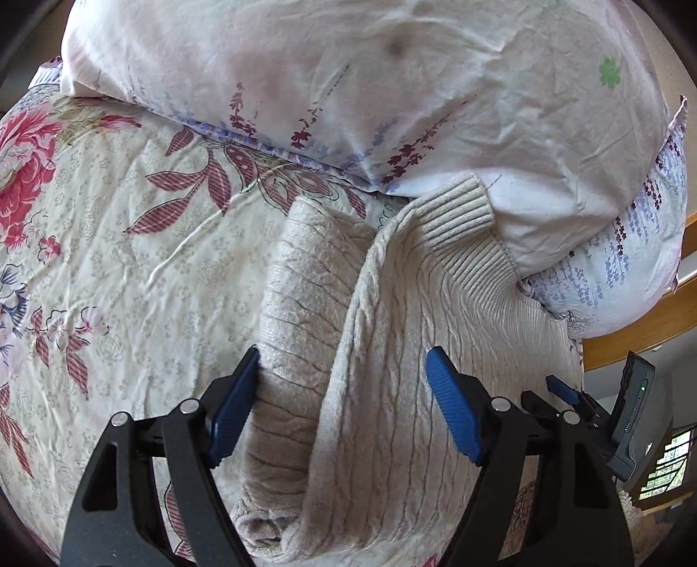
Prompt: Tell me the distance from the camera to the floral bedsheet at (131, 244).
[1] 2.3 centimeters
[2] 9.2 centimeters
[3] 4.6 centimeters
Response: 2

Prompt: Depth of the pillows at (349, 87) from the viewer?
[1] 4.6 centimeters
[2] 9.8 centimeters
Response: 2

Prompt: what depth is the point at (257, 174) at
[1] 14.2 centimeters
[2] 27.1 centimeters
Response: 1

Prompt: Range to the point at (210, 332)?
[1] 10.2 centimeters
[2] 20.3 centimeters
[3] 40.2 centimeters
Response: 1

